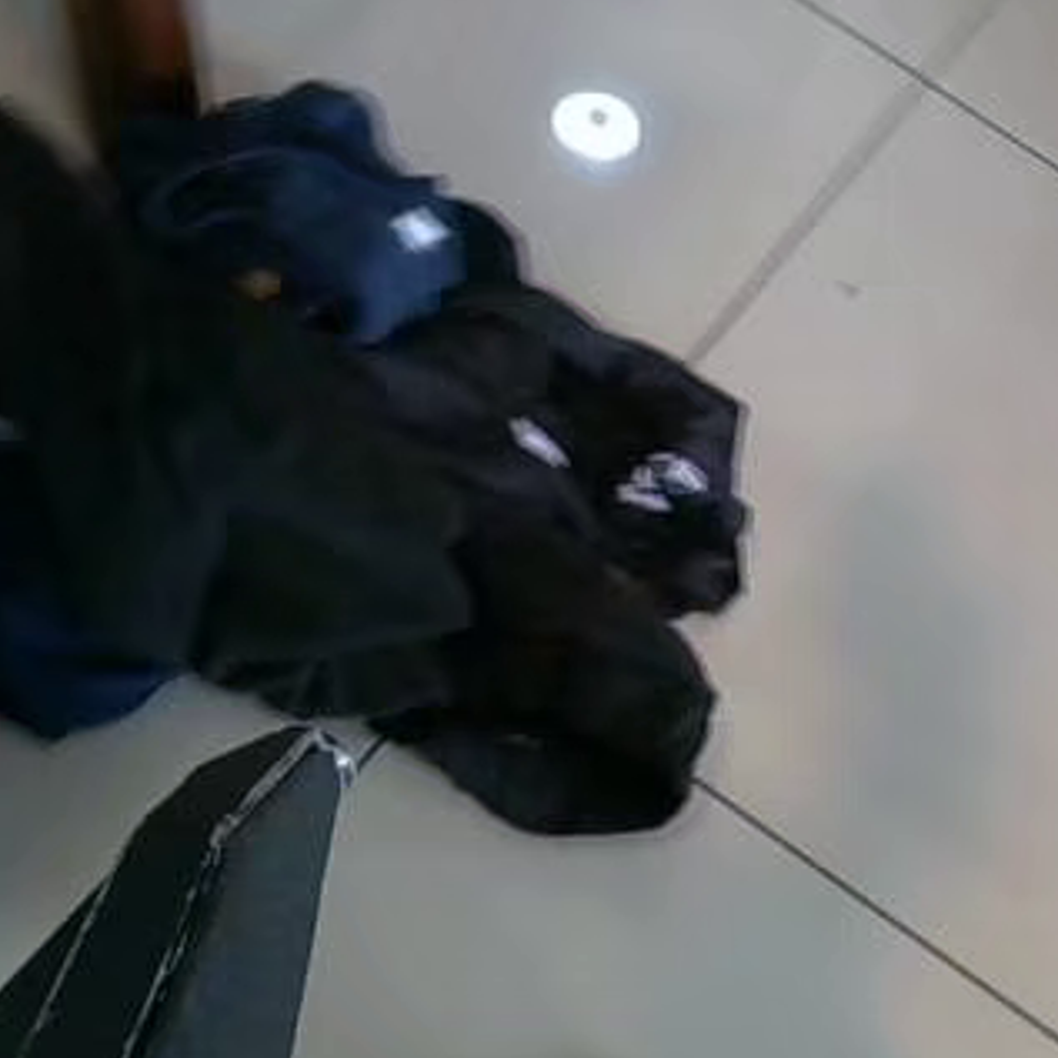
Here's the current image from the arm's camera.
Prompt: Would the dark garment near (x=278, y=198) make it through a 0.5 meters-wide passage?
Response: Yes

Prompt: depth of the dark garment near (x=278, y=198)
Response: I'd say 75.7 centimeters.

